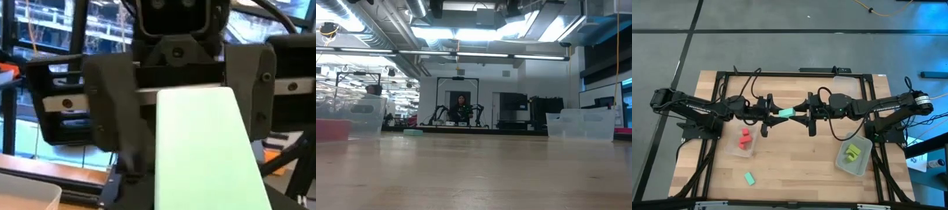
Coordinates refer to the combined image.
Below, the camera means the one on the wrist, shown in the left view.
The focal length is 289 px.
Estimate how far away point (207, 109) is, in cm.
11.1
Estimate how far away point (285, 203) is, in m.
0.08
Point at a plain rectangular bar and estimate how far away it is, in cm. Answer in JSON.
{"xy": [207, 180], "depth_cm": 8.5}
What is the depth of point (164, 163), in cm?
9.0
